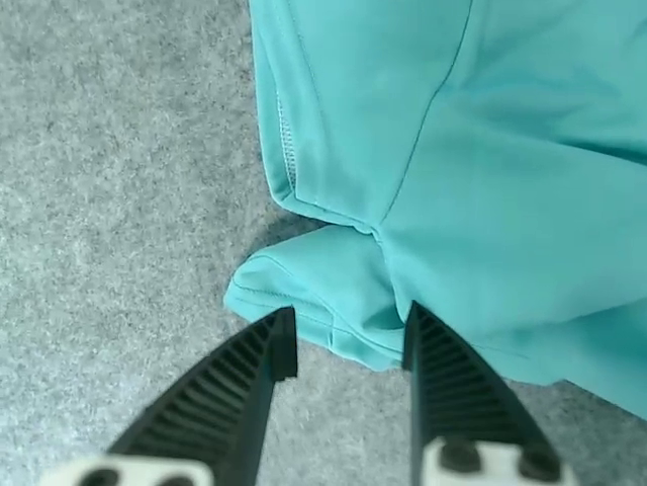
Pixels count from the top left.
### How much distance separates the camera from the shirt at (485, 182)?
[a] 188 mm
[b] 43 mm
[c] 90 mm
a

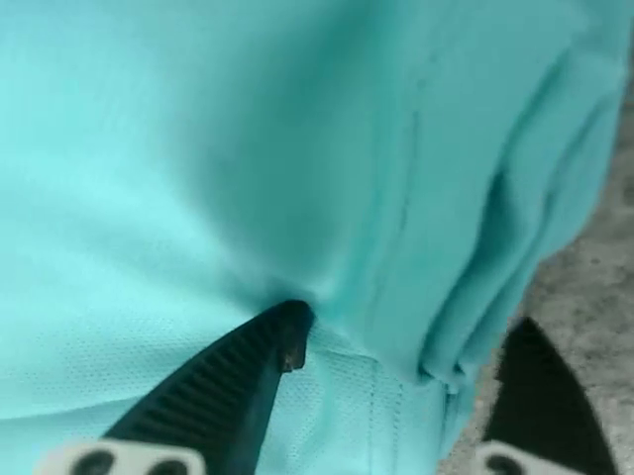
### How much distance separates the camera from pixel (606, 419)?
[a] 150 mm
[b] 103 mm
a

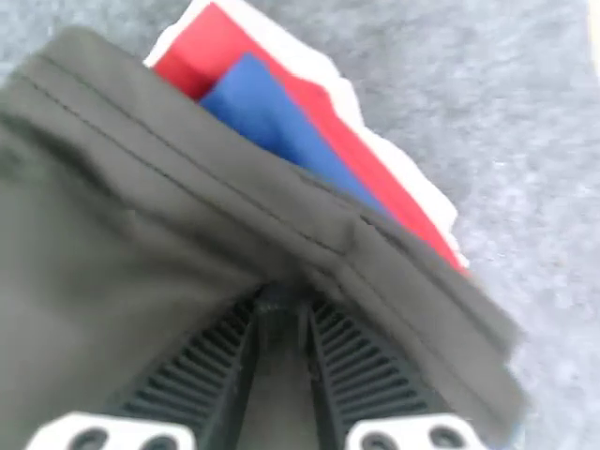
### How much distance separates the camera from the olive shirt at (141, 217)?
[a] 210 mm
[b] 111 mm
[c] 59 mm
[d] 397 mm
b

